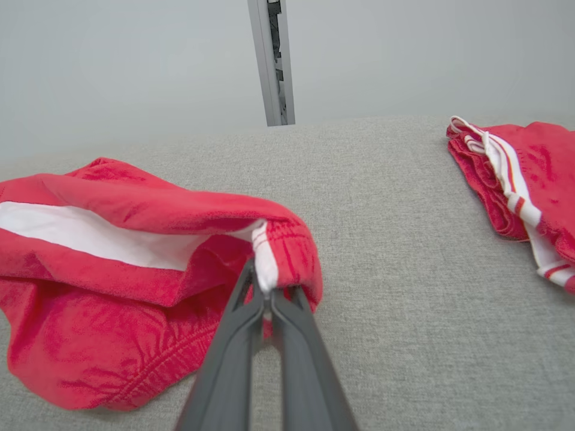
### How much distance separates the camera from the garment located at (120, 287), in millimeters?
About 143 mm

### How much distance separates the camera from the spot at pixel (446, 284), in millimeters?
About 174 mm

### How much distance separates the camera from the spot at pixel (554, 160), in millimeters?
About 236 mm

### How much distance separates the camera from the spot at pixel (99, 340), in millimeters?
About 134 mm

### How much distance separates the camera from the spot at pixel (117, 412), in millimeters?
About 133 mm

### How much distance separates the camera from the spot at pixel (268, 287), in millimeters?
About 80 mm

